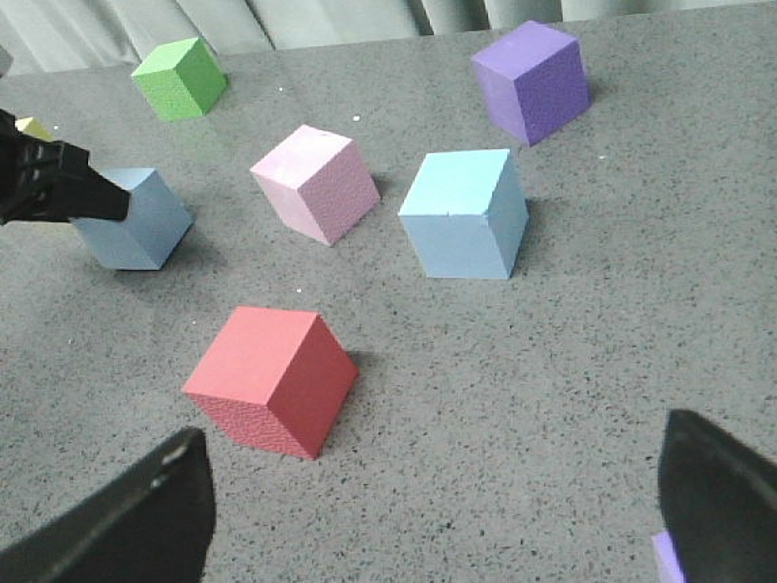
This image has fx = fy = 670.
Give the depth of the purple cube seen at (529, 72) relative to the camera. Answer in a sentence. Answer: It's about 19.0 in away.
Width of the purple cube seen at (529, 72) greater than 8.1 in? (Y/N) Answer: N.
